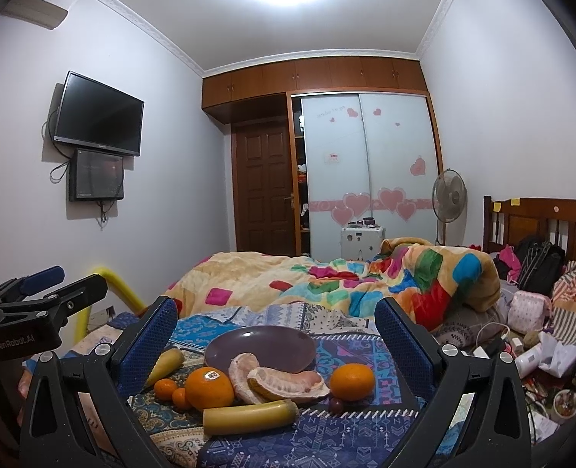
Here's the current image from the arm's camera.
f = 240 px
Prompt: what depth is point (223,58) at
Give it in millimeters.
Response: Roughly 2036 millimeters from the viewpoint.

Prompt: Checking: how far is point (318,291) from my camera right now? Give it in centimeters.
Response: 83.1 centimeters.

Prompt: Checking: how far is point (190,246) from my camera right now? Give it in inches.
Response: 85.1 inches.

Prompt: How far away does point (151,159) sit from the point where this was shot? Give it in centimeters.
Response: Roughly 159.4 centimeters from the viewpoint.

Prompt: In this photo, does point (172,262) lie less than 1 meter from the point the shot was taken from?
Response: No

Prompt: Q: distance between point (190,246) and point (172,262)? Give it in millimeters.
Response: I get 326 millimeters.

